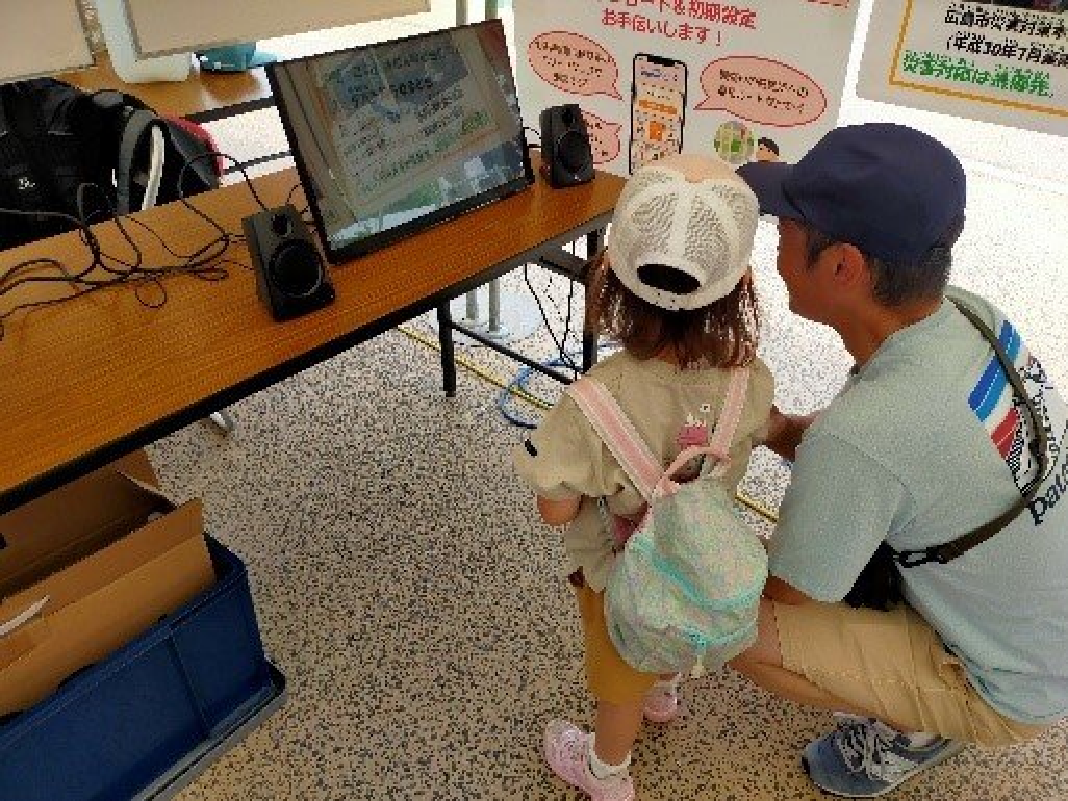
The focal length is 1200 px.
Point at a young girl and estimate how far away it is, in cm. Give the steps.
Location: (665, 406)
Edges: (577, 787), (696, 157)
Span in the image = sqrt((696 - 577)**2 + (787 - 157)**2) = 641 px
Real span ~ 85.3 cm
Depth = focal length * real span / span in the image = 1200 * 85.3 / 641 = 159.7 cm
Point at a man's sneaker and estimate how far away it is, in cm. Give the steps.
Location: (869, 758)
Edges: (802, 762), (962, 750)
Span in the image = sqrt((962 - 802)**2 + (762 - 750)**2) = 160 px
Real span ~ 26.0 cm
Depth = focal length * real span / span in the image = 1200 * 26.0 / 160 = 195.0 cm
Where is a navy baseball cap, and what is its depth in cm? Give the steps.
Location: (869, 190)
Edges: (738, 173), (964, 196)
Span in the image = sqrt((964 - 738)**2 + (196 - 173)**2) = 227 px
Real span ~ 29.6 cm
Depth = focal length * real span / span in the image = 1200 * 29.6 / 227 = 156.5 cm
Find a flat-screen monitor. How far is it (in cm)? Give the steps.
Location: (402, 134)
Edges: (298, 169), (517, 96)
Span in the image = sqrt((517 - 298)**2 + (169 - 96)**2) = 231 px
Real span ~ 39.0 cm
Depth = focal length * real span / span in the image = 1200 * 39.0 / 231 = 202.6 cm
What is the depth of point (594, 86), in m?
2.97
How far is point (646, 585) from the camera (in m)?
1.57
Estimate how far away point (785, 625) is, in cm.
178.5
